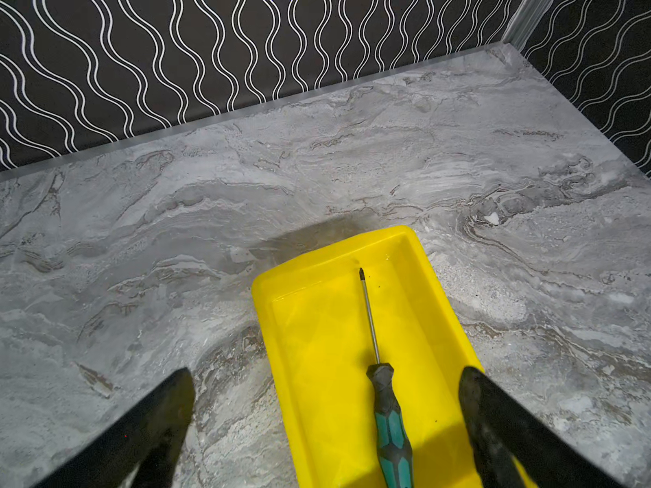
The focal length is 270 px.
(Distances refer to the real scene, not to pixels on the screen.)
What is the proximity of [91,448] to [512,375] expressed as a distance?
376mm

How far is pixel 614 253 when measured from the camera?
0.376m

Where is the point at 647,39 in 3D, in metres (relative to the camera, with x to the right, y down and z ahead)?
(0.518, -0.308, 0.416)

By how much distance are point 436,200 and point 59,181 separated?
53.9 cm

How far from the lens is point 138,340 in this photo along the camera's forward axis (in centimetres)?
31.3

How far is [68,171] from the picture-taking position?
393mm

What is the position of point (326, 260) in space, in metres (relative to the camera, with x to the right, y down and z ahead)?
(0.001, 0.015, 0.281)

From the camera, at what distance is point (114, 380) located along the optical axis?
29.7 centimetres

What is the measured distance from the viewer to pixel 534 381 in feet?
1.020

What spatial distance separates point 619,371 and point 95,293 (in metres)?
0.624

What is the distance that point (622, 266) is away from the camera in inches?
14.54

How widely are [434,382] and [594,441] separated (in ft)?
0.572

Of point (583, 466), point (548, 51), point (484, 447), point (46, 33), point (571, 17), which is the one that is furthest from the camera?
point (548, 51)

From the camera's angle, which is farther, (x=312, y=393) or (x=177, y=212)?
(x=177, y=212)

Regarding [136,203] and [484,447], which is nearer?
[484,447]

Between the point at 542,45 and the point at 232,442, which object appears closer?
the point at 232,442

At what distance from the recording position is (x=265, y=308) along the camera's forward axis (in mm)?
257

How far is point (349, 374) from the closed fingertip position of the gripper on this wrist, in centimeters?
22.5

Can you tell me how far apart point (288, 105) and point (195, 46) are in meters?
0.152

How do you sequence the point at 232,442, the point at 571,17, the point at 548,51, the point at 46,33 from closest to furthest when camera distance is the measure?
1. the point at 232,442
2. the point at 46,33
3. the point at 571,17
4. the point at 548,51

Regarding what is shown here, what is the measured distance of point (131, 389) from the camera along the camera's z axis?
29.4 centimetres

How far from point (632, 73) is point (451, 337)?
0.570m

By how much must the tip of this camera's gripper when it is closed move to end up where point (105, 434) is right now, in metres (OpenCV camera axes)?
(-0.054, -0.004, -0.028)

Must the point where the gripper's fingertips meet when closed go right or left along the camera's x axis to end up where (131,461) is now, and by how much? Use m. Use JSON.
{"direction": "left", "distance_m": 0.049}

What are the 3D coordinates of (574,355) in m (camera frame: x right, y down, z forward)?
(0.296, 0.123, 0.323)

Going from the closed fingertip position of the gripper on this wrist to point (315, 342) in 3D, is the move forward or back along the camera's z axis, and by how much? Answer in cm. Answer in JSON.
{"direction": "forward", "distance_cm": 21.8}

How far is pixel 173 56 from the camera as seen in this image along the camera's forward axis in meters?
0.382
